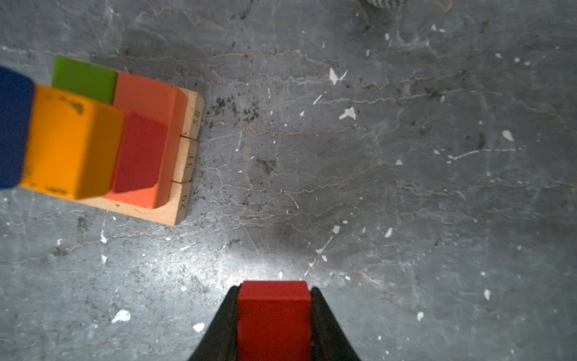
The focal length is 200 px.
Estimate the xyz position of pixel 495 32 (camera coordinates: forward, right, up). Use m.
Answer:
(0.133, 0.145, 0.091)

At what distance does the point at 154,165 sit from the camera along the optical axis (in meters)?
0.098

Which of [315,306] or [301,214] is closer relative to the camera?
[315,306]

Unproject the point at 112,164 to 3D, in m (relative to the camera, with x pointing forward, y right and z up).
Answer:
(0.071, -0.058, 0.005)

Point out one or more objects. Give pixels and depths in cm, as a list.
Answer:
- red cube (274, 322): 8.0 cm

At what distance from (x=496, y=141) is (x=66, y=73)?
25.8 centimetres

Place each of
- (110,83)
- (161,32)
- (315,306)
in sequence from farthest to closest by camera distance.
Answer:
(161,32) → (110,83) → (315,306)

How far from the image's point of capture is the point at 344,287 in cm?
14.0

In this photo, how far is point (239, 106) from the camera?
13.1 cm

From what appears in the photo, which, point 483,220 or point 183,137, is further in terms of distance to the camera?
point 483,220

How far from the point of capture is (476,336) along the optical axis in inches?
5.76

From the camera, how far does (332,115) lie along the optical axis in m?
0.133

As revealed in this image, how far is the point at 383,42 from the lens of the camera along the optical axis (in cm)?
13.1

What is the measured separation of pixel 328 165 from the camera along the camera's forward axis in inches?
5.30

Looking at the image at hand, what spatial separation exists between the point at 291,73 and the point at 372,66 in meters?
0.054

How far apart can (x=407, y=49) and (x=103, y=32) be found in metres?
0.193

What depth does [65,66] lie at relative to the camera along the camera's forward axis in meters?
0.099

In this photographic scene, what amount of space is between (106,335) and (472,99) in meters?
0.289
